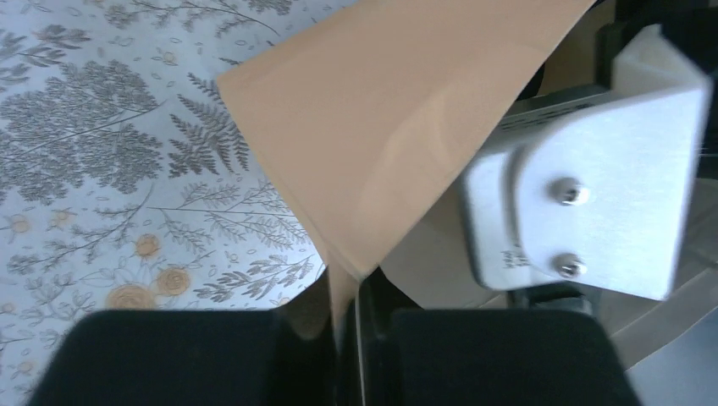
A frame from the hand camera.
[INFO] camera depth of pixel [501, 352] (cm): 3.2
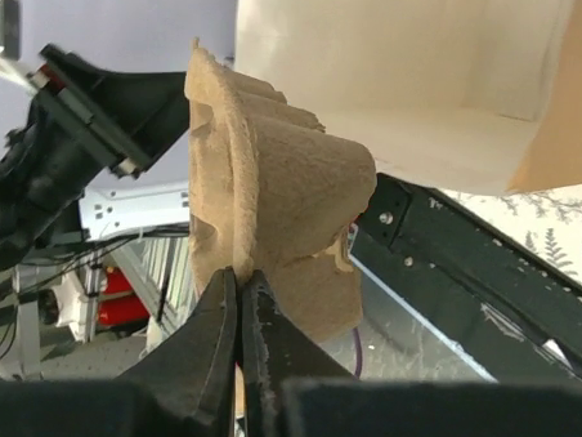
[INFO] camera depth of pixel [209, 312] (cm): 10.8
